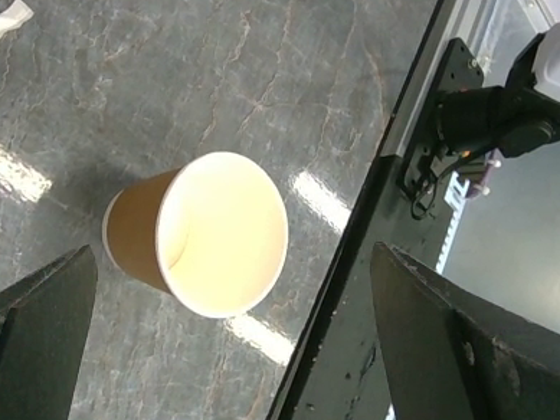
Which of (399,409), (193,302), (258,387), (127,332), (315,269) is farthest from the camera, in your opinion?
(315,269)

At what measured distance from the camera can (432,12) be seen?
63.9 centimetres

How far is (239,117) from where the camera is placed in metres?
0.43

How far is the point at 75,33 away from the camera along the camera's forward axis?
339mm

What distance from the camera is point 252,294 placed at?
320mm

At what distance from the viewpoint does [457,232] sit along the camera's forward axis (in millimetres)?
634

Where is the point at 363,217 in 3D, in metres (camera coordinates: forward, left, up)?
(0.537, -0.077, -0.007)

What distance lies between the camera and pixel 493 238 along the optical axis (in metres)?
0.69

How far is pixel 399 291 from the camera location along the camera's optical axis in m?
0.12

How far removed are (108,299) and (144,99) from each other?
5.27 inches

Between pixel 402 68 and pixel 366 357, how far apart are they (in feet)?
0.93

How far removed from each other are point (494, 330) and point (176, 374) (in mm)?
329

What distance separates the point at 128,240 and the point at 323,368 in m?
0.24

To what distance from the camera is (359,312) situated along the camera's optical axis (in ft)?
1.71

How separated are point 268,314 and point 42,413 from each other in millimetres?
344

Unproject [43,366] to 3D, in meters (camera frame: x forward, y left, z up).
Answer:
(0.108, 0.046, -0.031)

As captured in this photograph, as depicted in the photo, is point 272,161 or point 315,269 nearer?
point 272,161

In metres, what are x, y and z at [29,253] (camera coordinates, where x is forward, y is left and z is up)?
(0.320, 0.146, -0.026)

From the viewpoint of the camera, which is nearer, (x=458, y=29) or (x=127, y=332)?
(x=127, y=332)

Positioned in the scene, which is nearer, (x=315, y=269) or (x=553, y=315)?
(x=315, y=269)

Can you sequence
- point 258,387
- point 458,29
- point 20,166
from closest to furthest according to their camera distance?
point 20,166 < point 258,387 < point 458,29

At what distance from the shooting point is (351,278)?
1.689 feet
